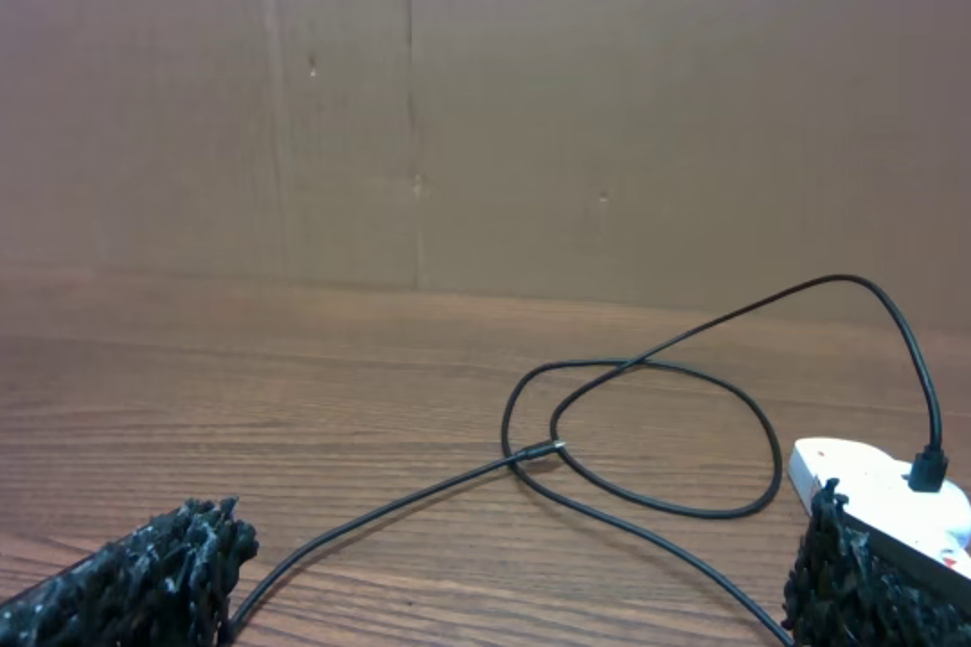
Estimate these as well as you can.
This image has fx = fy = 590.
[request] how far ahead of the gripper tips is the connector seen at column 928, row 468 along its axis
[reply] 15.8 cm in the pointing direction.
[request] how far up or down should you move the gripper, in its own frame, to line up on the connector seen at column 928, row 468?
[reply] The gripper should go 11.3 cm down.
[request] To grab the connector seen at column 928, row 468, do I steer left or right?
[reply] That's right.
